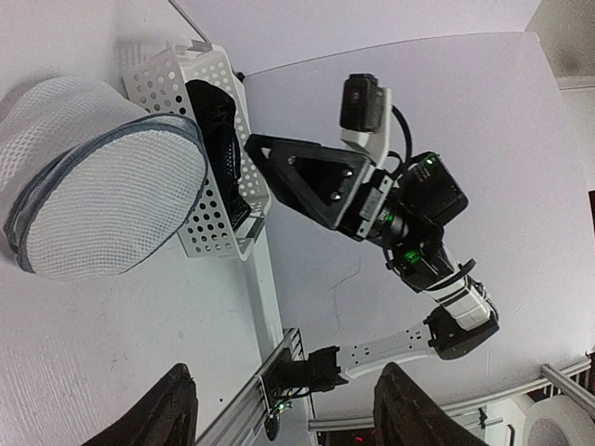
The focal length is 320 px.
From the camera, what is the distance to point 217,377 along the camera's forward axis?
0.423 metres

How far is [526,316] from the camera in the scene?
2.222ft

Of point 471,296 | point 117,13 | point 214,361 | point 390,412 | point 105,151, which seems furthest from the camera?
point 214,361

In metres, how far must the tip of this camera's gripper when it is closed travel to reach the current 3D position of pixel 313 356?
0.570

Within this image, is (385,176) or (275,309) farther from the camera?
(275,309)

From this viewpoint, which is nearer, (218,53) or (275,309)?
(218,53)

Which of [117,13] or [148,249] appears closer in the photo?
[148,249]

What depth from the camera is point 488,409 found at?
224.8cm

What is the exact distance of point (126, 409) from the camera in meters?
0.240

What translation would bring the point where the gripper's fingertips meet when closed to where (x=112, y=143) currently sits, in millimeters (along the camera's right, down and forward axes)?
(-108, -99, 79)

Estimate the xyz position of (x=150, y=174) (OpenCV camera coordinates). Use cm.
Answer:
(-9.9, -3.1, 21.0)

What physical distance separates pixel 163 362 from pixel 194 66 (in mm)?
460

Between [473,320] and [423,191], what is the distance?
0.267 metres

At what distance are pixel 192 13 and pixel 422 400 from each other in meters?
0.744

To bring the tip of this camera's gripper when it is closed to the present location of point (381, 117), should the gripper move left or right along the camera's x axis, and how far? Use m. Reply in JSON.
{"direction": "right", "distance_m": 0.086}

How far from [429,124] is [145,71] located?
0.713 meters

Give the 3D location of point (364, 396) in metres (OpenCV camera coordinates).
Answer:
(0.210, 0.498, 0.775)

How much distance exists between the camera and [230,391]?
1.470ft

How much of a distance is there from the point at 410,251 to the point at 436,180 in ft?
0.275

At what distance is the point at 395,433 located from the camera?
0.075m

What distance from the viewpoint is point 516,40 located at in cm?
71.0

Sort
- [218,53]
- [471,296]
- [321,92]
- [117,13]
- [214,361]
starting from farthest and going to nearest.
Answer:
[321,92] → [218,53] → [214,361] → [471,296] → [117,13]

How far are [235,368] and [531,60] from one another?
1138 millimetres

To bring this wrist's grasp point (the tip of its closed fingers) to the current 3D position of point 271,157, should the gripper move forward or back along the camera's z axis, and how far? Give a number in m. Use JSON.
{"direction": "forward", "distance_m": 0.130}

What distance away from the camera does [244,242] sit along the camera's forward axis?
44.9 cm

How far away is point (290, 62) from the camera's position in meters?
0.857

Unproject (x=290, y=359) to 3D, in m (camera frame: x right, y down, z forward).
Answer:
(0.002, 0.341, 0.718)
